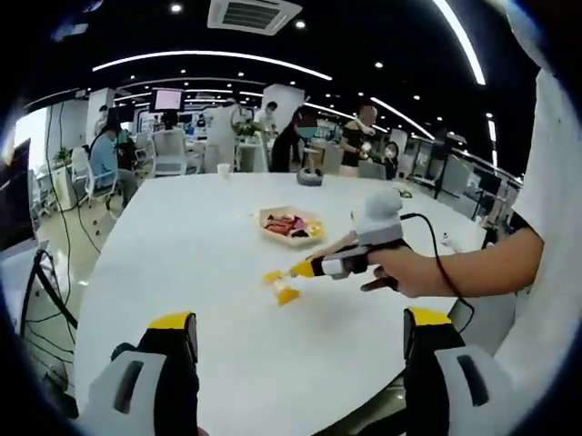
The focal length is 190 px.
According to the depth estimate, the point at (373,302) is 13.2 in from the camera.
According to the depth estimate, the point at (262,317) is 11.8 in from the camera.
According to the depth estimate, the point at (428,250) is 19.3 in from the camera.
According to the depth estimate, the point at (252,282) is 14.6 in from the camera.
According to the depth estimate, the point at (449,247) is 19.9 in from the camera.
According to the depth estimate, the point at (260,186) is 34.6 in from the camera.
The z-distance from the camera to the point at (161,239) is 18.3 in.
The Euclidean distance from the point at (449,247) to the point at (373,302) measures 16.4 in.
